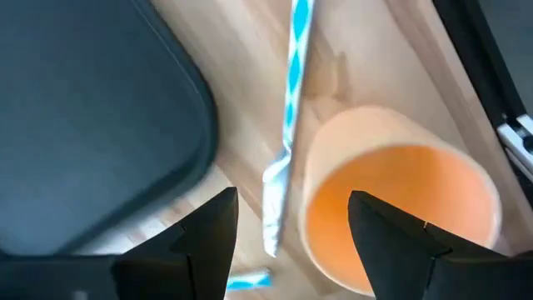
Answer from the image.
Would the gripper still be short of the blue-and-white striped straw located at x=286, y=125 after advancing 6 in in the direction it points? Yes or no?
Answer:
no
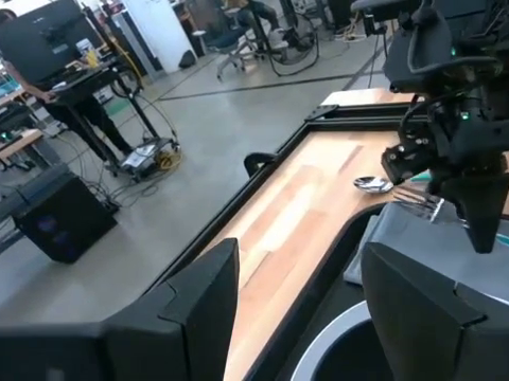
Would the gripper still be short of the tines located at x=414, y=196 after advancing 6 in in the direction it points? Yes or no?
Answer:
yes
